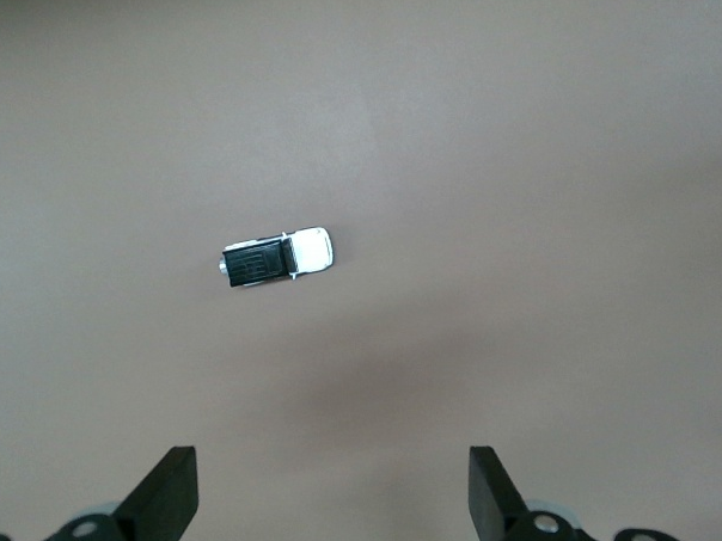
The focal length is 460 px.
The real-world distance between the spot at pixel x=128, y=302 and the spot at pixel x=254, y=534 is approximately thirty-five centimetres.
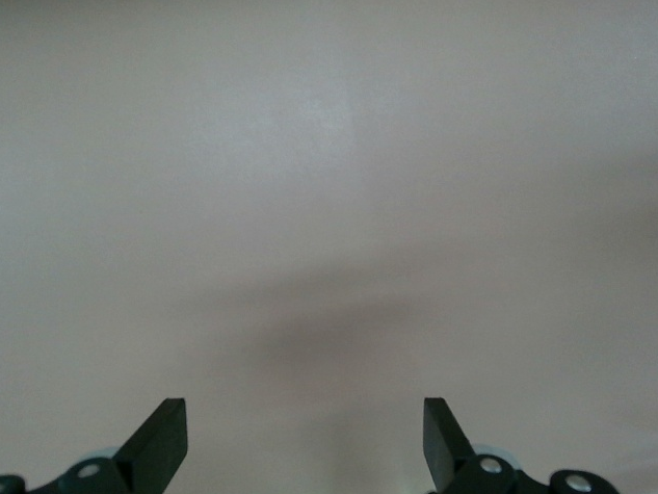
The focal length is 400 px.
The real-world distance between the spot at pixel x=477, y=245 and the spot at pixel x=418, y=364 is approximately twenty centimetres.
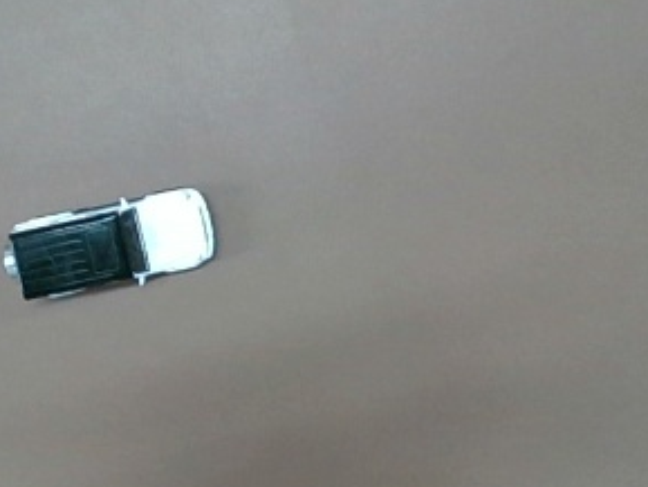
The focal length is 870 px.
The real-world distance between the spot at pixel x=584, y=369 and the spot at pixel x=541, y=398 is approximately three centimetres.
